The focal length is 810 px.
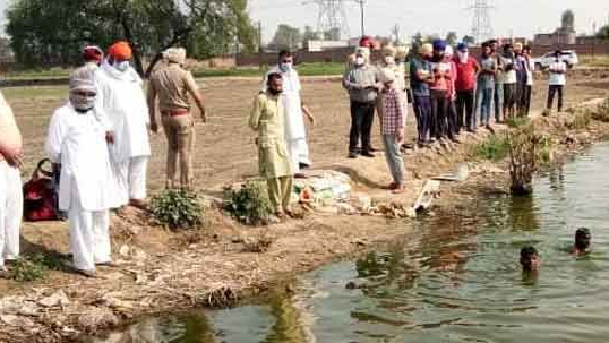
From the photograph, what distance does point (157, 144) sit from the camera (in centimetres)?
1676

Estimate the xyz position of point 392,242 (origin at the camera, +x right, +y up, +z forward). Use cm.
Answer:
(100, -81, 920)

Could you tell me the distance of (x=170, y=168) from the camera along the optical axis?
31.4ft

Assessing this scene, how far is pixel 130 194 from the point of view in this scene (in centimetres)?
869

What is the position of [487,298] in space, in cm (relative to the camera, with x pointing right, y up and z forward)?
(159, -111, 702)

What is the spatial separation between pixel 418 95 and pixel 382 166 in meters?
1.43

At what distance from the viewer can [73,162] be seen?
6.93 m

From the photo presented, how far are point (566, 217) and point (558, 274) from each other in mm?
2733

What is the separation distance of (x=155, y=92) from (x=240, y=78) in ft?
130

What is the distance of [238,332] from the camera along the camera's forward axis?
6.46 m

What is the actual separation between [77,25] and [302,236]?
44.9 metres

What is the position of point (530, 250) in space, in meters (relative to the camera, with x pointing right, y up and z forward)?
(2.15, -0.76, 7.66)

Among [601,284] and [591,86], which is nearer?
[601,284]

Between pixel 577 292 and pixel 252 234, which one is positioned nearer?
pixel 577 292

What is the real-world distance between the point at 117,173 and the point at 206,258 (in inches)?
51.8

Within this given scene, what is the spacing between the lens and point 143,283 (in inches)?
285

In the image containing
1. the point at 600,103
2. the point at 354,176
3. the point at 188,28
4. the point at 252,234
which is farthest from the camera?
the point at 188,28

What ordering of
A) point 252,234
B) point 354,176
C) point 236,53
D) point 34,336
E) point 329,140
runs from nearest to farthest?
1. point 34,336
2. point 252,234
3. point 354,176
4. point 329,140
5. point 236,53

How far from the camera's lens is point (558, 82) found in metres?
19.0

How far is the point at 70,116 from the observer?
6980 millimetres

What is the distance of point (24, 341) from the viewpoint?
6181 mm

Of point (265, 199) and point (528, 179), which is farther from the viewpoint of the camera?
point (528, 179)

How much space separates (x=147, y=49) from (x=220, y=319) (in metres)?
47.6
